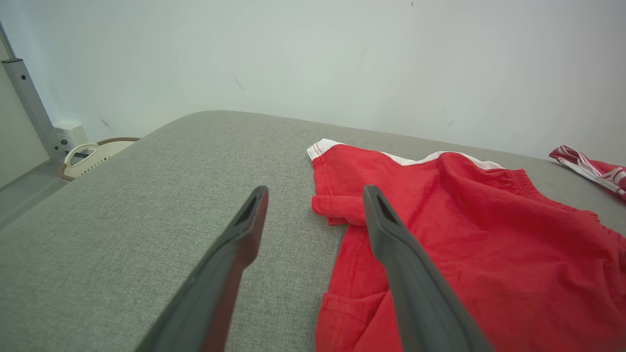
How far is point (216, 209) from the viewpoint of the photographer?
232 mm

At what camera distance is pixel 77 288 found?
16.7 centimetres

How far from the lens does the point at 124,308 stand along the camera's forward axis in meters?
0.161

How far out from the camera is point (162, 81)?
0.621 metres

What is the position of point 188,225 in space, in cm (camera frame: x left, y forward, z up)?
(11.4, 21.6, -3.8)

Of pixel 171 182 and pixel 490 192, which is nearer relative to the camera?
pixel 490 192

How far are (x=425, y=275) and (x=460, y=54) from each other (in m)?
0.629

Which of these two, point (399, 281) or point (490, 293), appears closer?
point (399, 281)

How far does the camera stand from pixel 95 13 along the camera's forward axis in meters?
0.550

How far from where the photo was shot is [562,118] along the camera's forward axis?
0.554 meters

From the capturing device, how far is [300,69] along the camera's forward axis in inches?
22.45

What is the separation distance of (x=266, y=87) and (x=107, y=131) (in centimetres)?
54.4

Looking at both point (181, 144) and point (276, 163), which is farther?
point (181, 144)

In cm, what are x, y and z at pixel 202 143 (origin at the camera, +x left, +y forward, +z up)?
(16.0, 34.2, 6.0)

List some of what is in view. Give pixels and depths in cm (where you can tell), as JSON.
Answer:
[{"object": "garment", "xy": [464, 244], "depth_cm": 21.2}, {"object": "metal post", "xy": [34, 106]}]

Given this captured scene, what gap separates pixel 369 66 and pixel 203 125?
0.394 m

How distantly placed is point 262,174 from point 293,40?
41.2 centimetres

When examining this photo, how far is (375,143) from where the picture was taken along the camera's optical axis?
38.7 cm
